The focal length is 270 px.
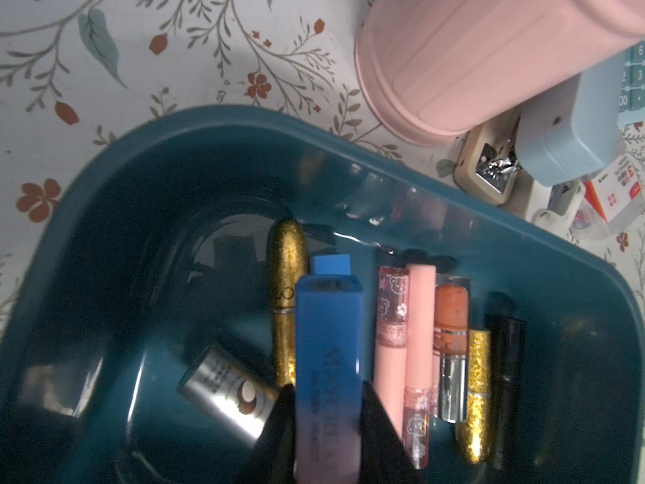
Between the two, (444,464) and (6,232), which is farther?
(444,464)

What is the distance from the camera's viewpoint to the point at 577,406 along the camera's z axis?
0.494 ft

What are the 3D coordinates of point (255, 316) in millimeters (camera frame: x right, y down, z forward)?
(-33, 35, 138)

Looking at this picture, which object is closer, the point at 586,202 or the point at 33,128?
the point at 33,128

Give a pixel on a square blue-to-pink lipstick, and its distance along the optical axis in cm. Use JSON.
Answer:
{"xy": [328, 326], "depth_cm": 7.4}

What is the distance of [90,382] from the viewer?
9.4cm

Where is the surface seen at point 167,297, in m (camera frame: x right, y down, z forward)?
(-0.070, 0.023, 0.124)

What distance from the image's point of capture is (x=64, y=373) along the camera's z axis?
0.078m

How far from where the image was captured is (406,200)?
0.105m

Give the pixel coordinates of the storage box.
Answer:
(140,196)

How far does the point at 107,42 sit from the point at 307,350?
154 millimetres

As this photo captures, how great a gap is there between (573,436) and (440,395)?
7.5cm

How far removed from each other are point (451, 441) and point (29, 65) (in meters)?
0.285

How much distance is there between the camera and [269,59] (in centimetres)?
14.6

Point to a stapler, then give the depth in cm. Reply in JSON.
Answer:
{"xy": [558, 138], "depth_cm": 12.9}

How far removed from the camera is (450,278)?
158 mm

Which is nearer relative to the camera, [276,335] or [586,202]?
[276,335]

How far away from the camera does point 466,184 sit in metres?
0.176

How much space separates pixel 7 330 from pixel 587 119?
22.0 cm

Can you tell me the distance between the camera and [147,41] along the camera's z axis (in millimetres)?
129
